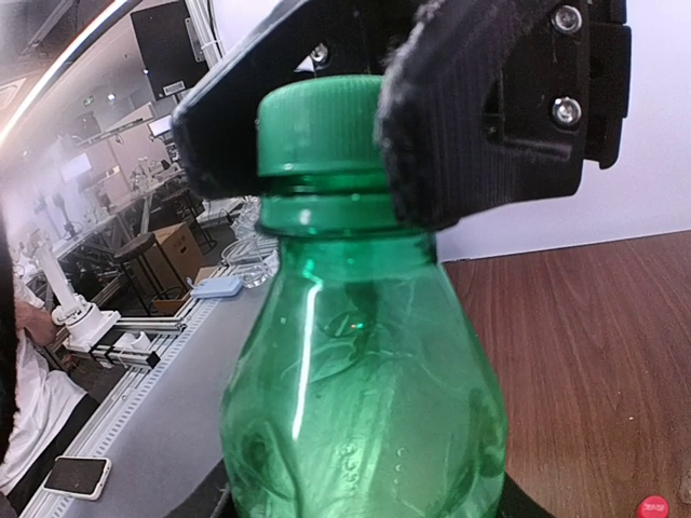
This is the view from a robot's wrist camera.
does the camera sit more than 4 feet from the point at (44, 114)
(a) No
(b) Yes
b
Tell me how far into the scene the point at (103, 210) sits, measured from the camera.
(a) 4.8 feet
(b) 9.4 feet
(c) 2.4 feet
b
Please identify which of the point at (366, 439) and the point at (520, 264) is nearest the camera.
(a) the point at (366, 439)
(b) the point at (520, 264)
a
